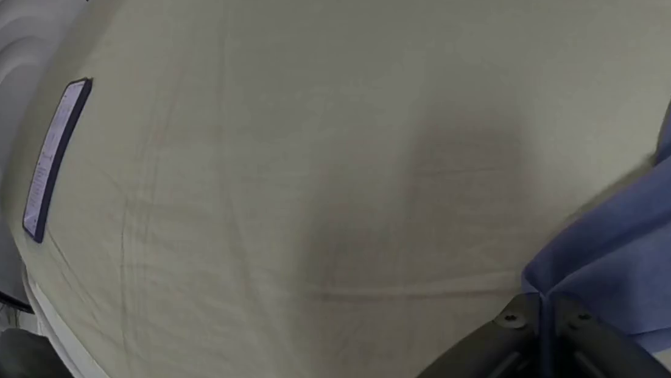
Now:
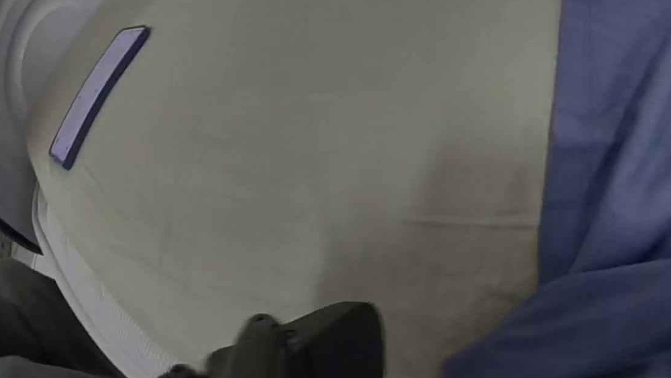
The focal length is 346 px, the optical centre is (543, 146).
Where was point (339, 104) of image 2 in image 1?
[257, 163]
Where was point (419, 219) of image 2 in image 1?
[349, 296]
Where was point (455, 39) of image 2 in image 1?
[374, 65]
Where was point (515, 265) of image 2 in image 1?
[457, 341]
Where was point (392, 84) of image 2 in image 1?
[308, 132]
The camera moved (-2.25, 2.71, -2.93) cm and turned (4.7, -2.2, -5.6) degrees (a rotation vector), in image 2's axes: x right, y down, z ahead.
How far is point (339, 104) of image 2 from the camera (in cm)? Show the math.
Same point in image 1: (257, 163)
Lens distortion: too large to triangulate
Depth by eye: about 15.7 cm
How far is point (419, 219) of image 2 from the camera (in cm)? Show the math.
Same point in image 1: (349, 296)
Lens distortion: too large to triangulate
Depth by eye: about 13.6 cm
